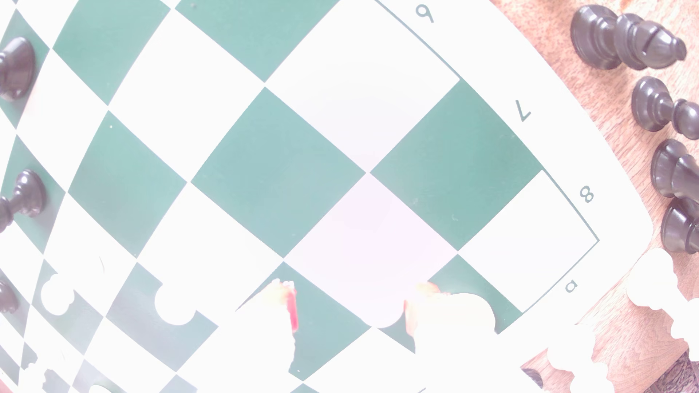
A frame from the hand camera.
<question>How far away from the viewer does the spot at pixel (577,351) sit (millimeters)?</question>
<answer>146</answer>
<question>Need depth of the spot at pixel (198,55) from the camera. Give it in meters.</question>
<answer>0.110</answer>
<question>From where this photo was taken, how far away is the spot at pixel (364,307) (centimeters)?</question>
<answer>14.2</answer>
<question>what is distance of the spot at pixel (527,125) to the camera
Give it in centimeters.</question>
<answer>12.1</answer>
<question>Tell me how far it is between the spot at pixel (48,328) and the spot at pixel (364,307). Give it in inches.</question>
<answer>6.0</answer>
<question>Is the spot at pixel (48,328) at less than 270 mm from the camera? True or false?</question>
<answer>True.</answer>
